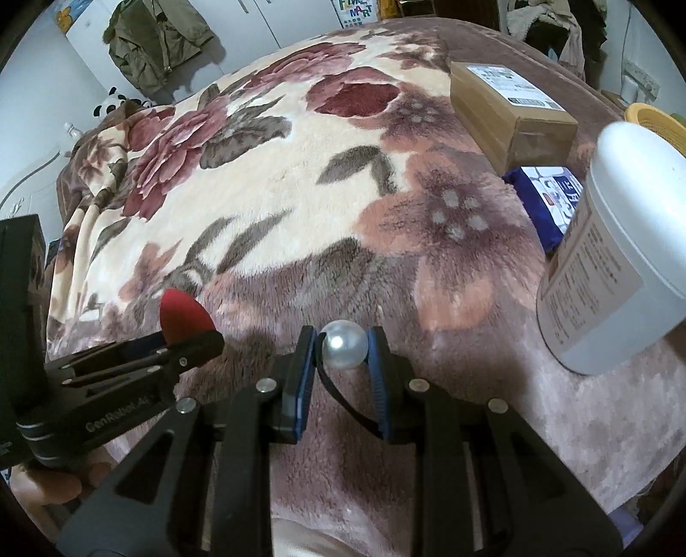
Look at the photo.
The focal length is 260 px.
[INFO] more distant: the point at (386, 384) or the point at (481, 268): the point at (481, 268)
[INFO] more remote of the point at (143, 411) and the point at (497, 115): the point at (497, 115)
[INFO] farther of the point at (333, 470) and the point at (441, 198): the point at (441, 198)
[INFO] the point at (390, 196) depth value: 0.24 m
[INFO] d(the point at (497, 115), the point at (333, 470)): 0.33 m
